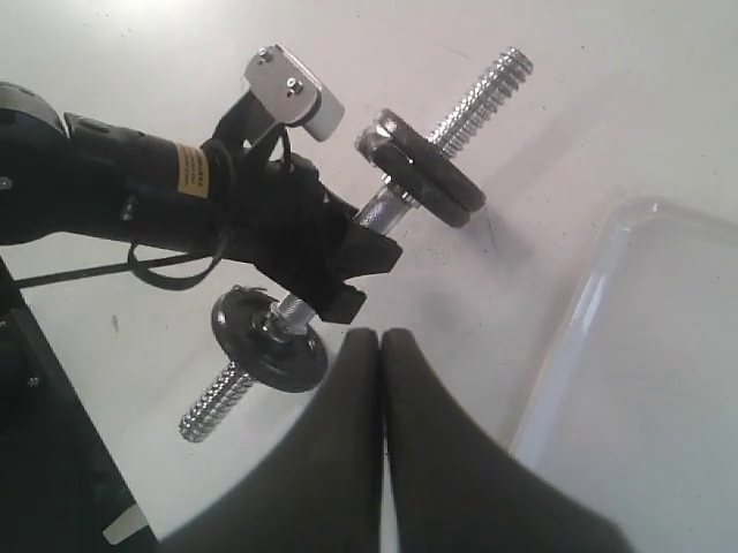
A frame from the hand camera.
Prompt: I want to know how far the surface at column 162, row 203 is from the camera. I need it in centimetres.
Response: Roughly 26.8 cm.

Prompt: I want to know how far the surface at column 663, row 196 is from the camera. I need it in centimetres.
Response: Roughly 38.9 cm.

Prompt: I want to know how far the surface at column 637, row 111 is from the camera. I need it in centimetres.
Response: Roughly 41.1 cm.

